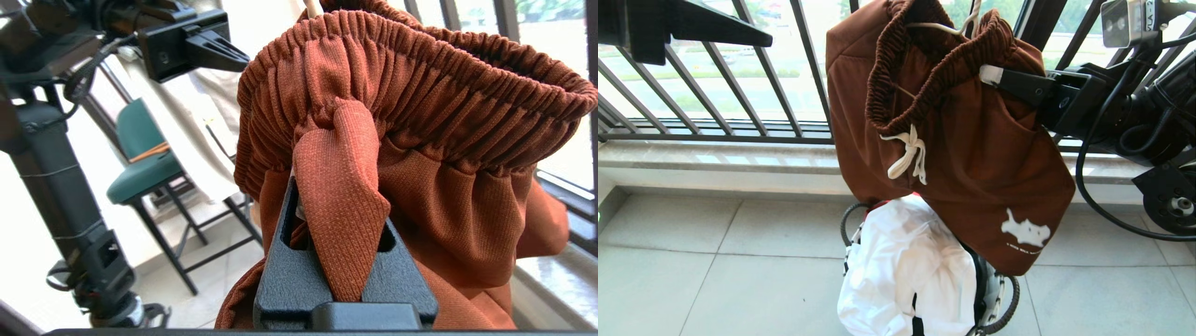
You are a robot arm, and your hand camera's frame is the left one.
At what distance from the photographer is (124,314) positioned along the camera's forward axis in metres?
0.547

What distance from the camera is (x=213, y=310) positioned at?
4.165ft

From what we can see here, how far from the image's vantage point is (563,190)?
0.590m

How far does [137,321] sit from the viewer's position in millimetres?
562

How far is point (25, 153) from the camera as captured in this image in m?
0.394
